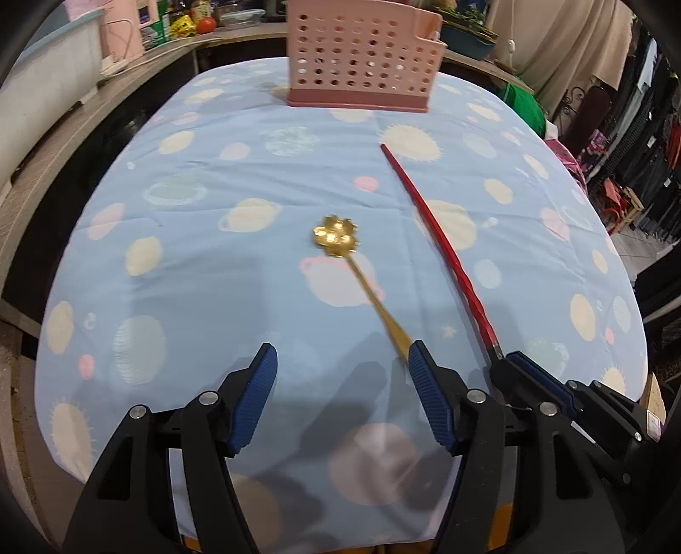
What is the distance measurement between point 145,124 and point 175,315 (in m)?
0.33

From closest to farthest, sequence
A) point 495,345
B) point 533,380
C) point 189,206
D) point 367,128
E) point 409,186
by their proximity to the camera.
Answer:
point 533,380
point 495,345
point 189,206
point 409,186
point 367,128

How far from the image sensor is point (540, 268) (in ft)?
0.59

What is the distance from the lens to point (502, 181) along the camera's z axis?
0.23 metres

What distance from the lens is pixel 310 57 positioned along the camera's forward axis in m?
0.21

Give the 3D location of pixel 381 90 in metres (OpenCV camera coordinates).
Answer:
(0.049, -0.225, 0.257)

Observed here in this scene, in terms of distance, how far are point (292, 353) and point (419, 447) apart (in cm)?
8.8

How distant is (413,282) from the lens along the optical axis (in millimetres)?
163

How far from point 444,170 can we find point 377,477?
252 millimetres

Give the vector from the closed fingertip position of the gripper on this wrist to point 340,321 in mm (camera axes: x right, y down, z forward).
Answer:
(0, -9, 16)

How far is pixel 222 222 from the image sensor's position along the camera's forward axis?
0.568 ft

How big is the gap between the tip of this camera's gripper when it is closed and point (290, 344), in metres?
0.03

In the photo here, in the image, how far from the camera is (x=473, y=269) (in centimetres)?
17.3

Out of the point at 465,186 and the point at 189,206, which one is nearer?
the point at 189,206

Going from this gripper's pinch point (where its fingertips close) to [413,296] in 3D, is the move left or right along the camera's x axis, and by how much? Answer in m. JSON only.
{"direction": "right", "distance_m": 0.045}

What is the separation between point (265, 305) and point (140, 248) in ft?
0.38

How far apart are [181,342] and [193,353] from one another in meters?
0.01

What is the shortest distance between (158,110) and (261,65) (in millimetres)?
217

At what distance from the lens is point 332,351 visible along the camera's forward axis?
0.454ft

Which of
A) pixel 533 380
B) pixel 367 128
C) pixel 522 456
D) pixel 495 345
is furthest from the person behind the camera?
pixel 367 128

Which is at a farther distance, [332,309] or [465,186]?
[465,186]

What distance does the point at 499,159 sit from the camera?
0.25m

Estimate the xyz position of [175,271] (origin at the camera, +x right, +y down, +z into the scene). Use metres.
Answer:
(-0.111, -0.003, 0.151)

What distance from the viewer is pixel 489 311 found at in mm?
158

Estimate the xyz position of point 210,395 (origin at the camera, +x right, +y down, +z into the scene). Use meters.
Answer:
(-0.044, 0.040, 0.074)

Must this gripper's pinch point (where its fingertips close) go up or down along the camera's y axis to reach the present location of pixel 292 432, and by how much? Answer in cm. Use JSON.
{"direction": "down", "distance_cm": 4.5}

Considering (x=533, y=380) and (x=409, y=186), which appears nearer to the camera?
(x=533, y=380)
